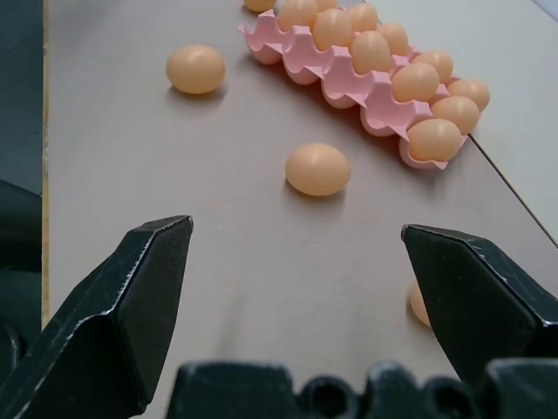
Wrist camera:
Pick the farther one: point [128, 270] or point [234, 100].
point [234, 100]

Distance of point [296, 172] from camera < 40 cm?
Yes

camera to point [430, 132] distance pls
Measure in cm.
27.1

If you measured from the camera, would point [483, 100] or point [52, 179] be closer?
point [52, 179]

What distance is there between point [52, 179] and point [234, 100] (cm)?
15.9

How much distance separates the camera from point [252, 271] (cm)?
21.6

